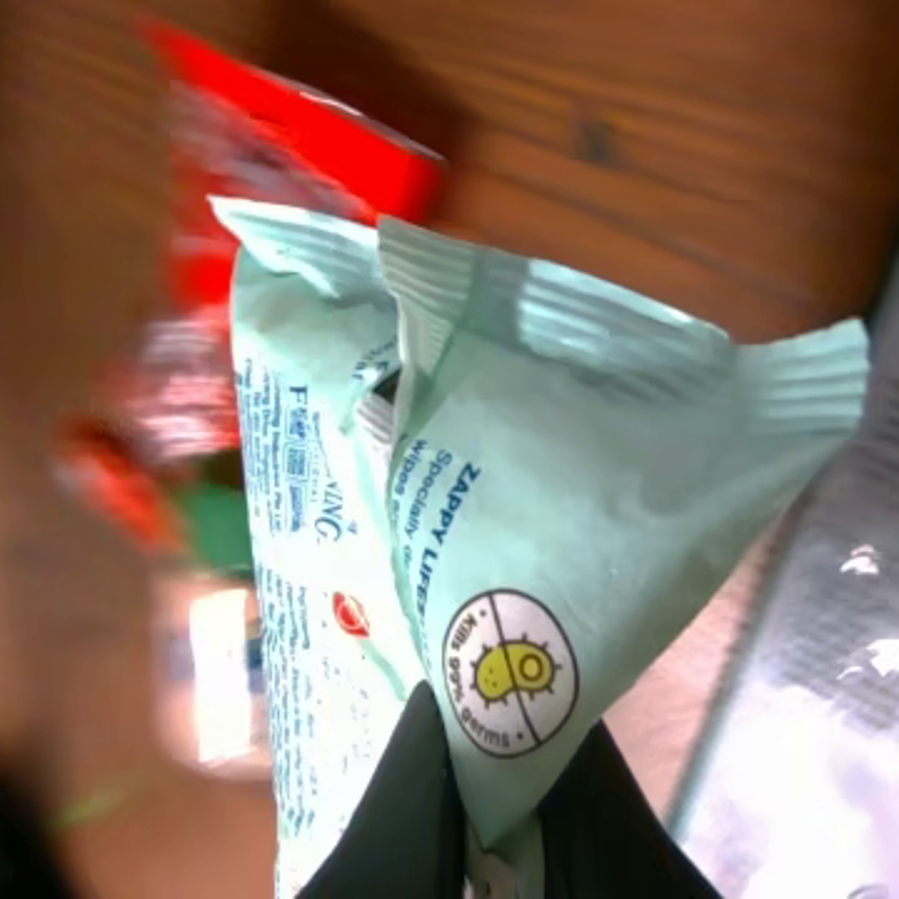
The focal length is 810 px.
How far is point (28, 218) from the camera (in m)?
0.40
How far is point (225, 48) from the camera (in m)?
0.29
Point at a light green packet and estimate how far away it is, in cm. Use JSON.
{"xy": [543, 545], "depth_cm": 7.2}
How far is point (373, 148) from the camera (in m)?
0.22
